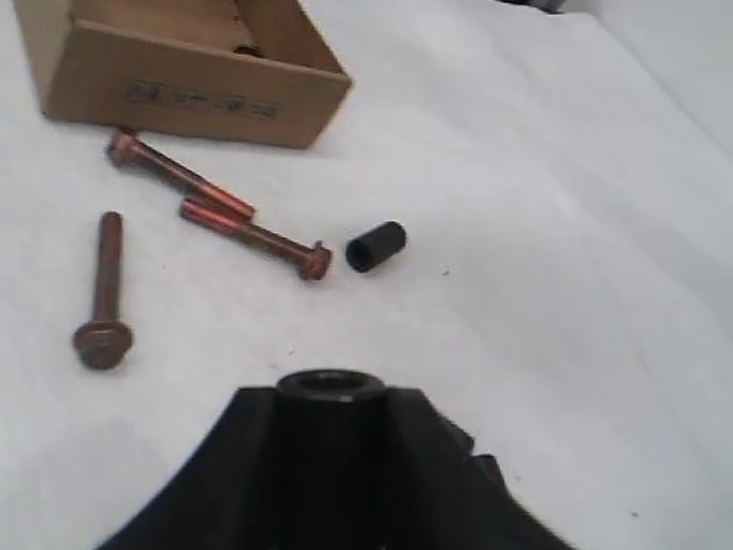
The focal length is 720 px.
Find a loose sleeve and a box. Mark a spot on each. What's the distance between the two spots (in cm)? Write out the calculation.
Loose sleeve: pixel (376, 247), depth ~ 36.2 cm
Box: pixel (197, 88), depth ~ 34.8 cm
Offset across the image ~ 11.6 cm
Depth offset = 36.2 - 34.8 = 1.4 cm
Total distance = sqrt(offset across the image**2 + depth offset**2) = sqrt(11.6**2 + 1.4**2) = 11.7 cm
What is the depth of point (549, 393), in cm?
37.3
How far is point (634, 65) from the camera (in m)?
0.84
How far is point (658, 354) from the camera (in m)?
0.45
